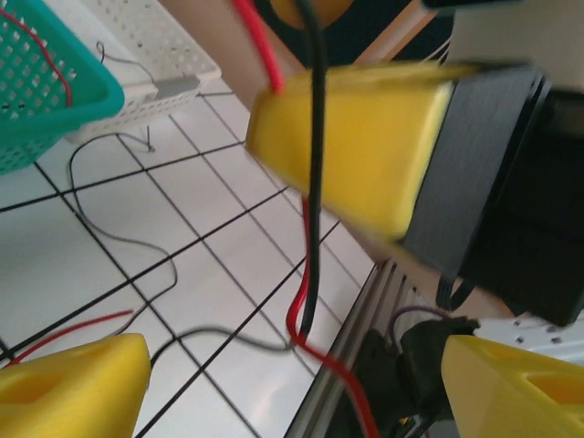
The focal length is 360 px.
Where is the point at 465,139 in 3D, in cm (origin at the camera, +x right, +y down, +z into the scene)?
(4.1, -1.9, 8.3)

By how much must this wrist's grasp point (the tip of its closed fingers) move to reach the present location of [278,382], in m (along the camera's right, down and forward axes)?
(-0.013, 0.129, 0.268)

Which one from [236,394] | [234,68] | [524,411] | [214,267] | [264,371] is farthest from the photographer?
[234,68]

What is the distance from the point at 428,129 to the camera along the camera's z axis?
0.074m

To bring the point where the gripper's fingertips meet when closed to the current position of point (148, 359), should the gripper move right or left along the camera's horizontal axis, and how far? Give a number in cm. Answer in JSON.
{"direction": "left", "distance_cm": 3.9}

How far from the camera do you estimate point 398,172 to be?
76 mm

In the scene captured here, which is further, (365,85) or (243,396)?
(243,396)

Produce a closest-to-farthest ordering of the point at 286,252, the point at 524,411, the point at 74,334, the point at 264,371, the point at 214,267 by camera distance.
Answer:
the point at 524,411 < the point at 74,334 < the point at 264,371 < the point at 214,267 < the point at 286,252

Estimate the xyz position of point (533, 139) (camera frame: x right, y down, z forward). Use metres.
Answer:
(0.074, -0.025, 0.108)

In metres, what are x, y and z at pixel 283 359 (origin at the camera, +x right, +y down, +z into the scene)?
(-0.007, 0.147, 0.383)

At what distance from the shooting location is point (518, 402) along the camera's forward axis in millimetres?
65

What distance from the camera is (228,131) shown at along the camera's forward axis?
1.857ft

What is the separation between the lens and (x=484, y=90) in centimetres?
8.1

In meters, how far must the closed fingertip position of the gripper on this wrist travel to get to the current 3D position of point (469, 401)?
0.042

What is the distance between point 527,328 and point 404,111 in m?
0.367

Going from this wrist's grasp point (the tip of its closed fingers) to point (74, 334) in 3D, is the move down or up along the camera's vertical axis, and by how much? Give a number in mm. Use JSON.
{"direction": "down", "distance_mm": 50}

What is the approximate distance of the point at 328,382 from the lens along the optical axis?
1.312 feet

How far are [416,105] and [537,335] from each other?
36.3cm

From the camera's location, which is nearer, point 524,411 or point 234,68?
point 524,411

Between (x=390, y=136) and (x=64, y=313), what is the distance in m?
0.284

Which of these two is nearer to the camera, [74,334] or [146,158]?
[74,334]

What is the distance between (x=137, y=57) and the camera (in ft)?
1.647

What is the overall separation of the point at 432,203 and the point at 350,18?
2.011 ft

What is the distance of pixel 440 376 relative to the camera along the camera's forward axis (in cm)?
33.9

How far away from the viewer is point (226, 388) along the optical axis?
1.053 feet

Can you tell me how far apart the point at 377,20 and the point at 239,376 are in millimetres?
563
